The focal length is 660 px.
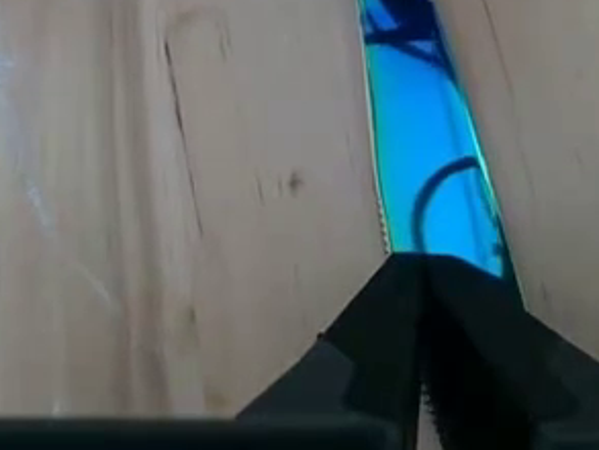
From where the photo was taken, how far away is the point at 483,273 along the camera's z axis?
9.7 centimetres

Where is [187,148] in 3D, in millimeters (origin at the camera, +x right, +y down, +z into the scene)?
(-20, -14, 120)

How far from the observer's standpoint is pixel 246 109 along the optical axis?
0.12 meters

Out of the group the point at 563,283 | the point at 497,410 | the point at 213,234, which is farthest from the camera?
the point at 213,234

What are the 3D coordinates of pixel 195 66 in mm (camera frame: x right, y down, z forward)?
(-19, -29, 121)

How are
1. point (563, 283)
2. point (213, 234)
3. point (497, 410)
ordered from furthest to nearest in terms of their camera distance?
point (213, 234)
point (563, 283)
point (497, 410)

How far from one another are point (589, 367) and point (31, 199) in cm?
10.4

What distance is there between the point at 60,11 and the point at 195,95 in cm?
3.6

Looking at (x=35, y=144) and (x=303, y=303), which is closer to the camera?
(x=303, y=303)

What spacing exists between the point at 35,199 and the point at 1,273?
15 mm

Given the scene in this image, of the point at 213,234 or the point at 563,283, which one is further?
the point at 213,234

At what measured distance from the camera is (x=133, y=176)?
0.12 m

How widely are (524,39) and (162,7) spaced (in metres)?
0.07

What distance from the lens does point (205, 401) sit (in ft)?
0.37

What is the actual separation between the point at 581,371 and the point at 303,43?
0.237 ft

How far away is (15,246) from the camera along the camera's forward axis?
0.13 m

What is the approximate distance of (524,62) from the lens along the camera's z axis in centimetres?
10.0

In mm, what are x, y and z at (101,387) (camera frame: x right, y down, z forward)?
(-34, 28, 121)

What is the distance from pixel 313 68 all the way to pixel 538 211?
1.76 inches

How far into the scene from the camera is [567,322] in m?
0.10

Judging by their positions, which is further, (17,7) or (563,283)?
(17,7)

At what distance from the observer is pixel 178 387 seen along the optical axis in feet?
0.38

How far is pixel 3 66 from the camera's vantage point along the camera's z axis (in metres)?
0.14
